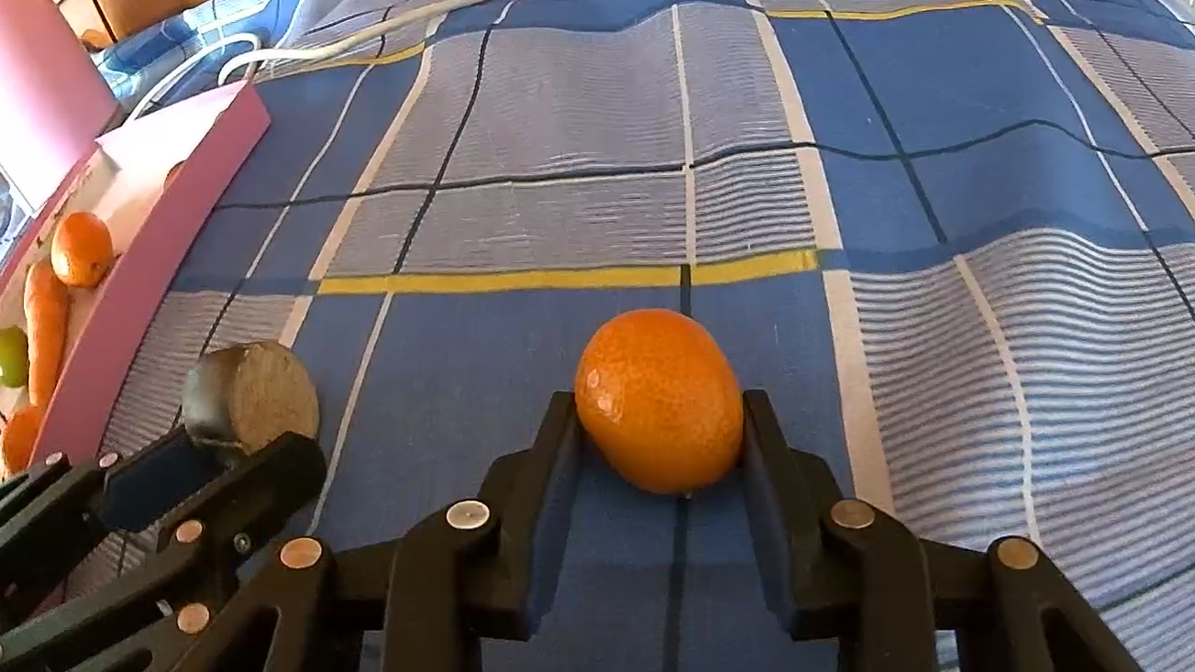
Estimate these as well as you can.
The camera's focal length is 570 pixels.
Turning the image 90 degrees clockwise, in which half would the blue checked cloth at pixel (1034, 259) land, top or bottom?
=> bottom
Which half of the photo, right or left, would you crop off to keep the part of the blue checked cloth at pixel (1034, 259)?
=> left
